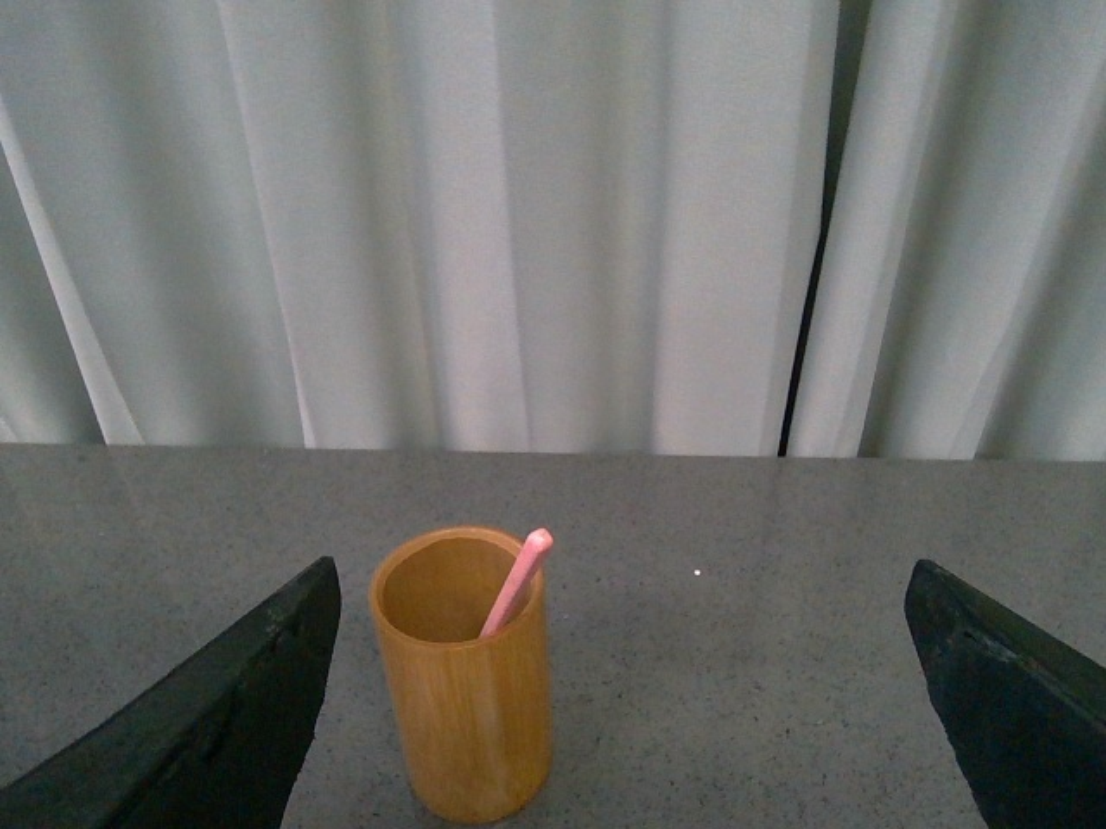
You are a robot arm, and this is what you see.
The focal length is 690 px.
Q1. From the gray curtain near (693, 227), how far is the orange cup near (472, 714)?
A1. about 39.4 cm

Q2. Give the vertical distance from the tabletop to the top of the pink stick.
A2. about 19.9 cm

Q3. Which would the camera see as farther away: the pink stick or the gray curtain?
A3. the gray curtain

